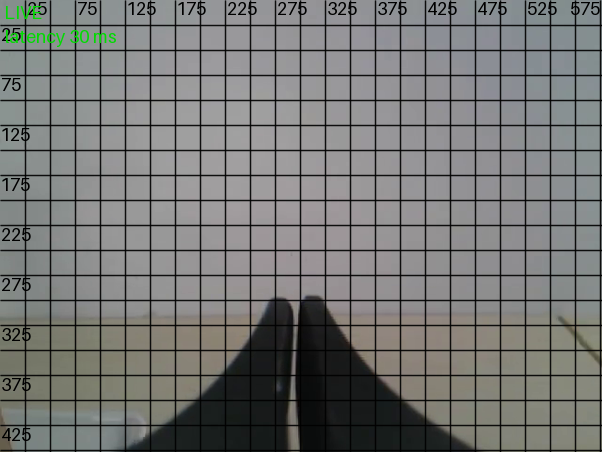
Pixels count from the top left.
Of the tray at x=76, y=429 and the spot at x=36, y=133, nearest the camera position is the tray at x=76, y=429.
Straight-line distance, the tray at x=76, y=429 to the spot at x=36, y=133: 14 inches.
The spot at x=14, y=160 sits 23 inches from the camera.
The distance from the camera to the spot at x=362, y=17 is 20 inches.
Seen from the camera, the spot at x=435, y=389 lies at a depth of 21 inches.
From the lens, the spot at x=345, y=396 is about 3 inches away.
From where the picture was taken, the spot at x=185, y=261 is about 25 inches away.
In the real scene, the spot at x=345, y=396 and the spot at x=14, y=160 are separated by 25 inches, point to point.
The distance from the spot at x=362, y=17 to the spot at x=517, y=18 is 7 inches.
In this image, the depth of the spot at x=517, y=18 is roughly 20 inches.
